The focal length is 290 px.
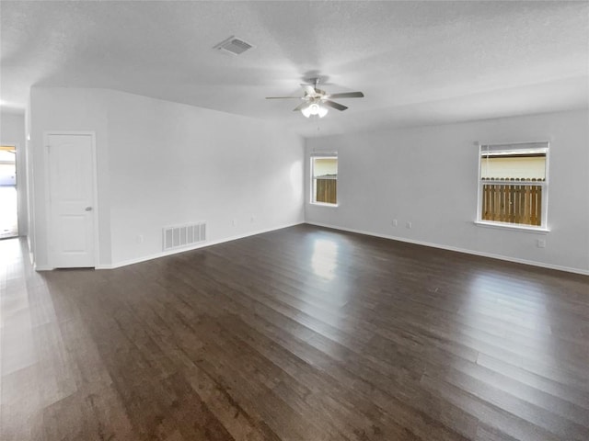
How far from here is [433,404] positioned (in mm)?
1843

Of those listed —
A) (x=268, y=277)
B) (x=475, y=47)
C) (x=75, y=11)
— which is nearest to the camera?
(x=75, y=11)

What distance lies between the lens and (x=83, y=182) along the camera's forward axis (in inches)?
169

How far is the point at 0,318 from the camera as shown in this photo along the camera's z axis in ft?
9.60

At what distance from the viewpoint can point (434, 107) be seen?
4.82 meters

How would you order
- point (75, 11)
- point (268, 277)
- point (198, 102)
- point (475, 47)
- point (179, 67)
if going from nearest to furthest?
point (75, 11) < point (475, 47) < point (179, 67) < point (268, 277) < point (198, 102)

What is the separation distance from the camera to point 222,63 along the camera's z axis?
10.4ft

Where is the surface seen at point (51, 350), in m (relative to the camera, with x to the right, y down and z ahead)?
(-2.01, 1.07, 2.41)

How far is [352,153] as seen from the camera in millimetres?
6941

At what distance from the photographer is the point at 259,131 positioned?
21.7 ft

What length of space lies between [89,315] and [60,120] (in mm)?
2929

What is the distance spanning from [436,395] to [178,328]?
2194 millimetres

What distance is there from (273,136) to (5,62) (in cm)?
465

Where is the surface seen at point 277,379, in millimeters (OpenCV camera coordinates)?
(-121, 1131, 2068)

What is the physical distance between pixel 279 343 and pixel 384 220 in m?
4.69

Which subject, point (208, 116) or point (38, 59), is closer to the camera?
point (38, 59)

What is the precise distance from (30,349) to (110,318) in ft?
2.02

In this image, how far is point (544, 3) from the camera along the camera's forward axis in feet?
6.75

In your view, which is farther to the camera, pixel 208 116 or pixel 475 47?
pixel 208 116

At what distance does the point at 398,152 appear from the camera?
6.20 metres

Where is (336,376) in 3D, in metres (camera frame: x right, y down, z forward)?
(0.30, 1.13, 2.11)

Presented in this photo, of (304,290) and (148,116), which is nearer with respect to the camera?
(304,290)

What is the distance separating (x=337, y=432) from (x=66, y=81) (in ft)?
16.0
